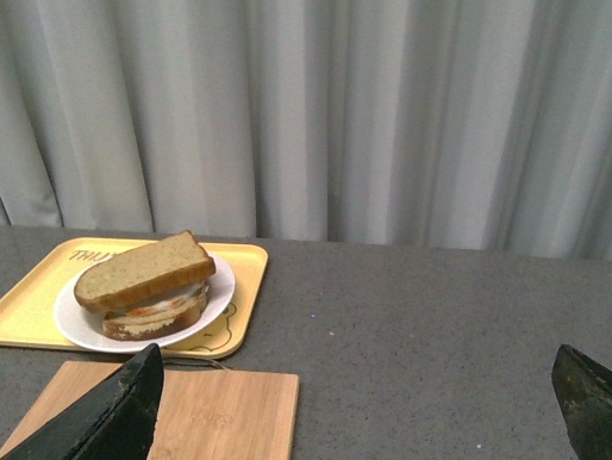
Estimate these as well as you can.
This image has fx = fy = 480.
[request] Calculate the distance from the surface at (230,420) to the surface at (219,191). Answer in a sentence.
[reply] They're about 14.4 inches apart.
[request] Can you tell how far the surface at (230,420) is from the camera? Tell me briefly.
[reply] About 16.2 inches.
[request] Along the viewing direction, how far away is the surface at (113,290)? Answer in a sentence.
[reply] Its depth is about 19.0 inches.
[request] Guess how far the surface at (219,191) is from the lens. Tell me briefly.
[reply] About 27.4 inches from the camera.
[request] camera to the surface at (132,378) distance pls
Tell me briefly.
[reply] 3.3 inches or so.
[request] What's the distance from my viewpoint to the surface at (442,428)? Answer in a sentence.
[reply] The surface at (442,428) sits about 16.4 inches away.
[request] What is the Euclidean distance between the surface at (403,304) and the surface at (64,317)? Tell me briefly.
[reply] 15.3 inches or so.
